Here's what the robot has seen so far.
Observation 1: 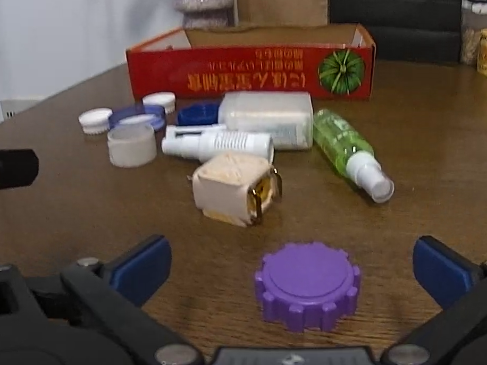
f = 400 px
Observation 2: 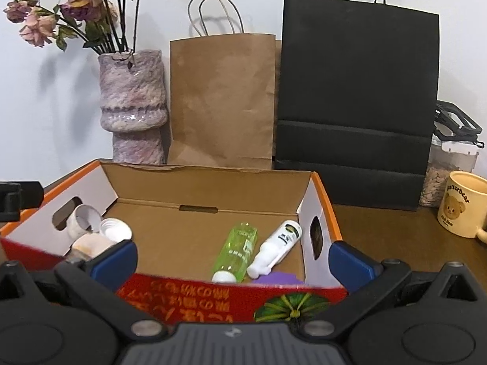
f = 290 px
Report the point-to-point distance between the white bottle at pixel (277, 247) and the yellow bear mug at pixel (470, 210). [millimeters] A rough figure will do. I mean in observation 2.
304
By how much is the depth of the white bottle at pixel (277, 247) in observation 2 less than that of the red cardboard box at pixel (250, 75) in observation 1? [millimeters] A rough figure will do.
190
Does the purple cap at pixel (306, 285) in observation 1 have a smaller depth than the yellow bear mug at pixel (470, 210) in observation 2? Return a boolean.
true
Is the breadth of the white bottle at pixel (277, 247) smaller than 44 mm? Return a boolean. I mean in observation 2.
true
